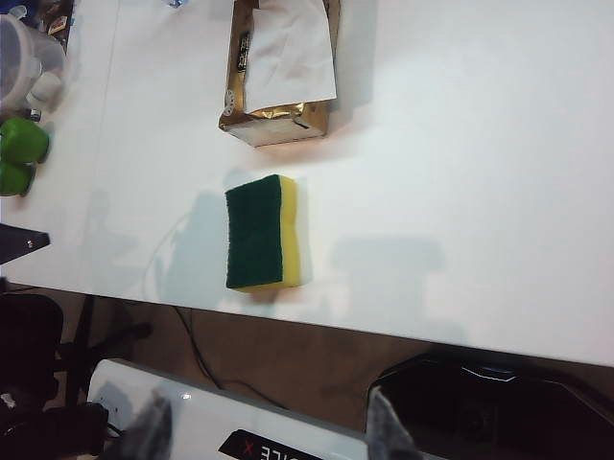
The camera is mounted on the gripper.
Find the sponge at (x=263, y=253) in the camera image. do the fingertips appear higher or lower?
Lower.
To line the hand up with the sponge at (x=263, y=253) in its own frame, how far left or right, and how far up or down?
Left: 4.2 centimetres, down: 14.8 centimetres.
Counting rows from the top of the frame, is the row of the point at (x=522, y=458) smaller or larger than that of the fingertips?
Larger.
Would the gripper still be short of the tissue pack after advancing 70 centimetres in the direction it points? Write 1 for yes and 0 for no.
0
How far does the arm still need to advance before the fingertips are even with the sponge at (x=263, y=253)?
26.7 centimetres.
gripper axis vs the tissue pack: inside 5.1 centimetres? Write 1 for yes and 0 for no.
1
